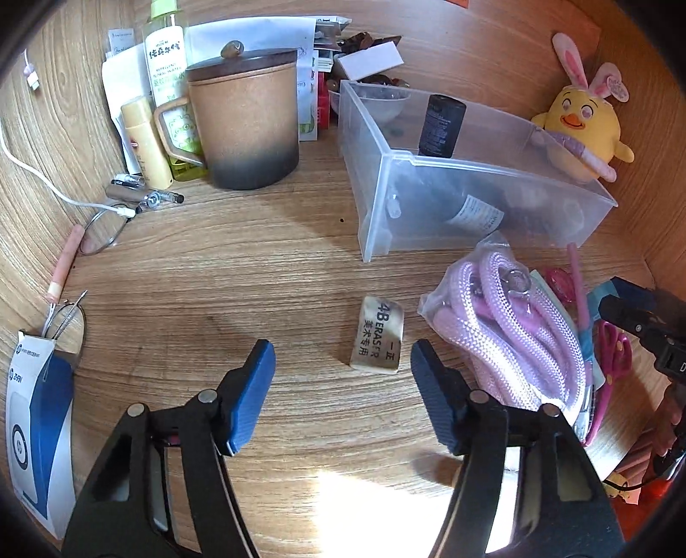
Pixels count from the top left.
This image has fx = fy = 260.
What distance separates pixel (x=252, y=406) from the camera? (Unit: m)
Estimated at 0.081 m.
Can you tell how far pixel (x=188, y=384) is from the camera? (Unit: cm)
Pixel (x=188, y=384) sits about 11.6 cm away.
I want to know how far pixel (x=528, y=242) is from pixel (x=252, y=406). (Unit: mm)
Around 230 mm, point to point.
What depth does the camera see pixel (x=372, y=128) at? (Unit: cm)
12.5 cm.
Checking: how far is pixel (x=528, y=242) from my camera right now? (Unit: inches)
7.3 in from the camera.
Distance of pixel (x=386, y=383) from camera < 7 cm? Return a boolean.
false
